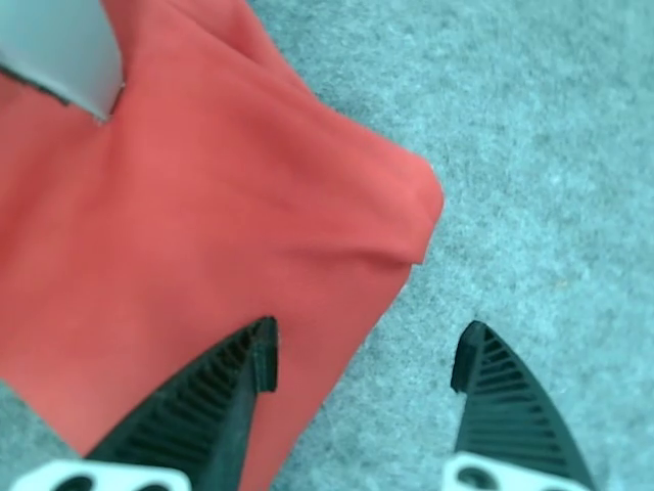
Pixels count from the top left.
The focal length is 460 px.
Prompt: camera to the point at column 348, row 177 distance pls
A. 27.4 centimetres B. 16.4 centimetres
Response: B

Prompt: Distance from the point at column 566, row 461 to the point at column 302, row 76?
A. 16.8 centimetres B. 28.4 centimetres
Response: A

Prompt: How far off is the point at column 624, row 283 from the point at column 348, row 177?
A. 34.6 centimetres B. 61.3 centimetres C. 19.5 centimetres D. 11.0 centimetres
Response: D

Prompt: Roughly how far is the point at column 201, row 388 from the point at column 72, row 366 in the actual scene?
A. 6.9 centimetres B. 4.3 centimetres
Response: A

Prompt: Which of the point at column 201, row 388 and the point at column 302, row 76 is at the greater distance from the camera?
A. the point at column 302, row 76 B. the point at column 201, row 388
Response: A

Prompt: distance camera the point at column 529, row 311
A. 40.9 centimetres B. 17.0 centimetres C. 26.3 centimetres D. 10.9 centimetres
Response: B

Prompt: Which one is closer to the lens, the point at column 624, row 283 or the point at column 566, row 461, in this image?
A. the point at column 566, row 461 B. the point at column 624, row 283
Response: A

